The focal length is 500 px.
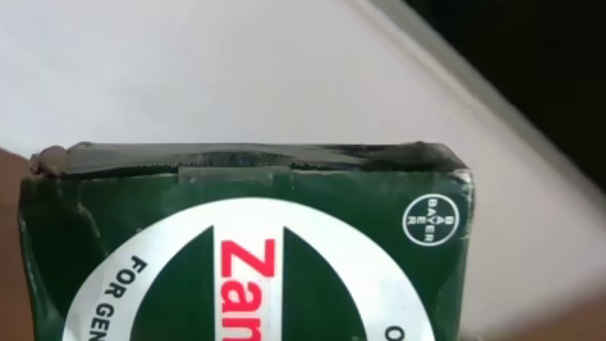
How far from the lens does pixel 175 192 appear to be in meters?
0.07

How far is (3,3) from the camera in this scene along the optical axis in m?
0.39

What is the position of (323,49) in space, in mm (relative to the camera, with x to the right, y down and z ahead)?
(18, -118, 494)

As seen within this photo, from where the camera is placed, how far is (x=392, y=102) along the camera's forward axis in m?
0.56

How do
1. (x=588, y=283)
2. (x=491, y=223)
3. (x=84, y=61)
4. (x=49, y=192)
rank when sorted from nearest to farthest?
(x=49, y=192), (x=84, y=61), (x=491, y=223), (x=588, y=283)

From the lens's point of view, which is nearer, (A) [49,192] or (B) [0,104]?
(A) [49,192]

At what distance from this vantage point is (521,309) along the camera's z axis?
958mm

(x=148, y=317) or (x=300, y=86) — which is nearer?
(x=148, y=317)

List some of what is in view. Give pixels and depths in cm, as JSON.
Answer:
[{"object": "green Zam-Buk box", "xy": [247, 308], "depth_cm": 6.9}]

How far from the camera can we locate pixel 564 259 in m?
0.89

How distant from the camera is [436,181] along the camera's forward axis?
0.07m

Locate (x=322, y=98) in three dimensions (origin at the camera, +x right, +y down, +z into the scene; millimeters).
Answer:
(18, -77, 536)

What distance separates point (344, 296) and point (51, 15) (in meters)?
0.43

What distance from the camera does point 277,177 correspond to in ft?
0.22

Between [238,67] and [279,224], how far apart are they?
439 mm

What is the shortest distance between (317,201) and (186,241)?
0.02 m

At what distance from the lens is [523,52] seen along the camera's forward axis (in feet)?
2.12

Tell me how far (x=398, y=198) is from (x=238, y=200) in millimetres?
22
